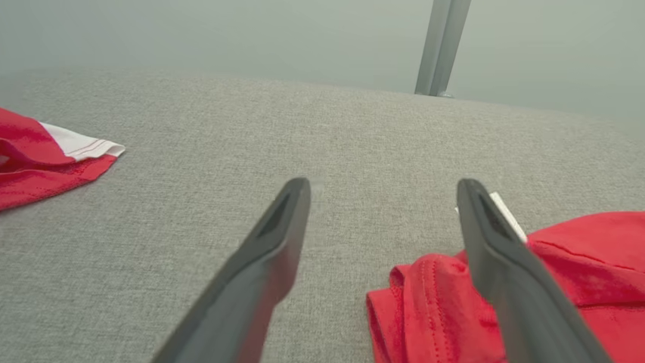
From where the camera is, is the surface at x=216, y=111 the more distant one compared to the surface at x=635, y=38? Yes or no?
No.

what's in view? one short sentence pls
Red cloth on the right, red and white cloth on the left, a grey fabric-like surface, a metal post at the back and two gripper fingers.

Please give distance of the metal post at x=451, y=1 from the garment at x=644, y=302. I need it in cm. Digits only.
56.5

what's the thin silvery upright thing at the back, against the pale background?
a metal post

Which is at a greater distance from the camera, the metal post at x=451, y=1 or the garment at x=644, y=302?
metal post

Depth of the surface at x=28, y=102 from the viewer in cm? Digits only.
31.9

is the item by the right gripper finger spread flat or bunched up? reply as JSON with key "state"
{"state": "bunched up"}

